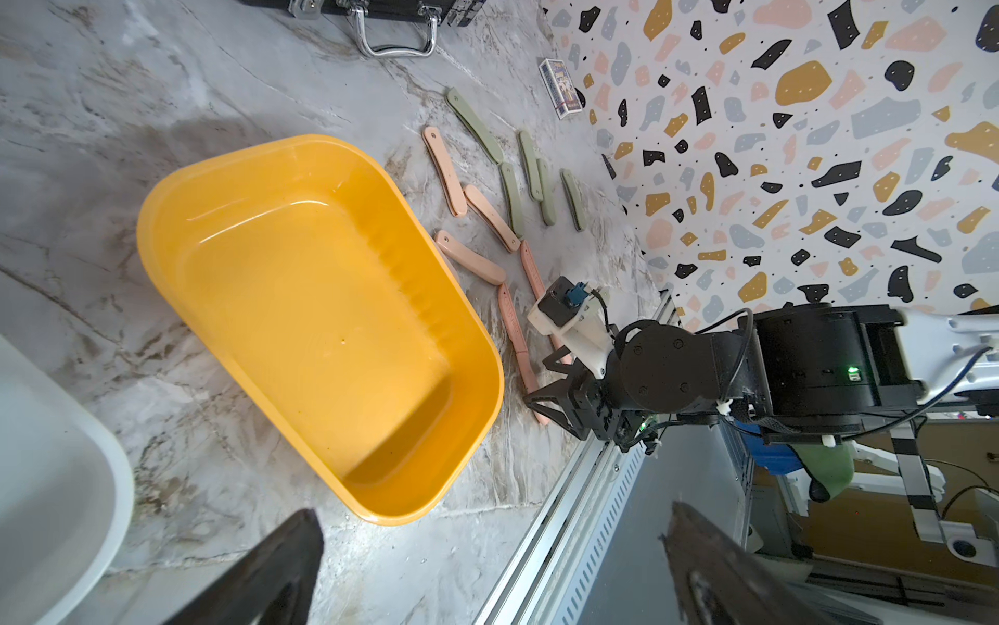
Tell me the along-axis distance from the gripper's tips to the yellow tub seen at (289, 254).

About 20.1 cm.

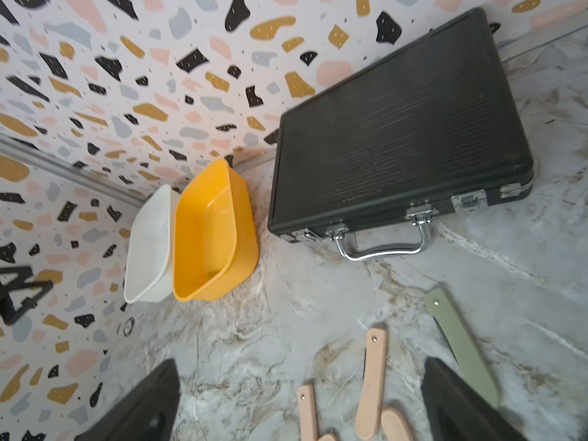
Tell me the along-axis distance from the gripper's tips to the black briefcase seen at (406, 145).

About 23.3 cm.

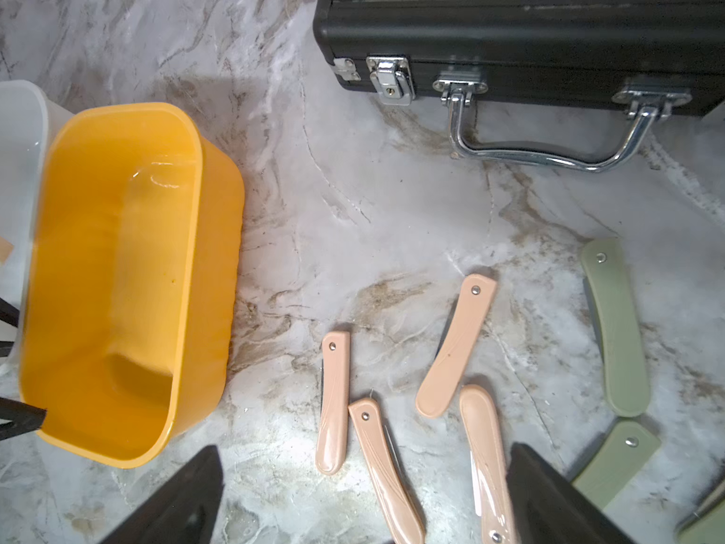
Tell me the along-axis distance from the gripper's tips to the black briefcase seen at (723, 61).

About 11.2 cm.

